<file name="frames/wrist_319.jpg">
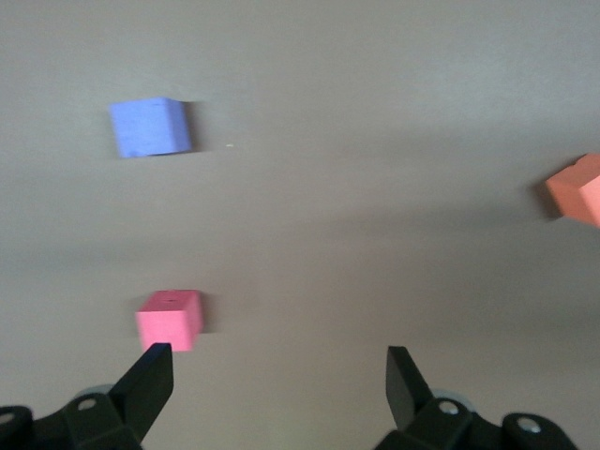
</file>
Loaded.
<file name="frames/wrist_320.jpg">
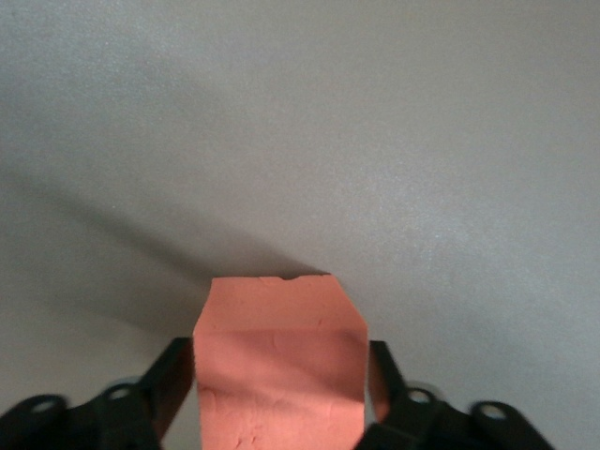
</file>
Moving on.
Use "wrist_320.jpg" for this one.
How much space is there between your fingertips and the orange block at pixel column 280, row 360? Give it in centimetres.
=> 4.3 centimetres
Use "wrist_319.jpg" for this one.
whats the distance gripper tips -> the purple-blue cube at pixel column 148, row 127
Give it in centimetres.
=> 32.9 centimetres
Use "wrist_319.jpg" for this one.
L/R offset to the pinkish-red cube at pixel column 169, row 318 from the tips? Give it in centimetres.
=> Left: 15.8 centimetres
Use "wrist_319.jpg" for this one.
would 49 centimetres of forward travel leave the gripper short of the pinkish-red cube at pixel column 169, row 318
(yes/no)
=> No
